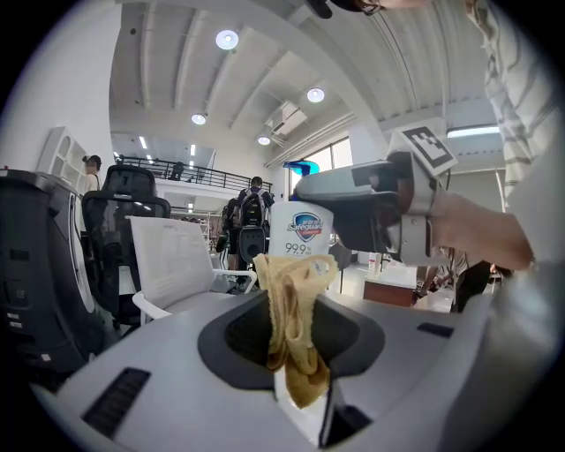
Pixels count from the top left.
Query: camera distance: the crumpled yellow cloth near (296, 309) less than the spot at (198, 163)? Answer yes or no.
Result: Yes
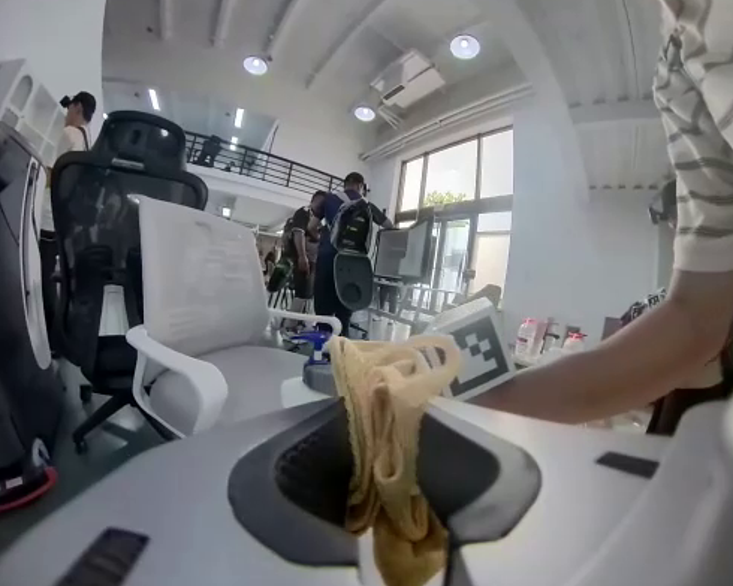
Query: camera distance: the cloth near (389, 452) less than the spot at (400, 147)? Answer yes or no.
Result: Yes
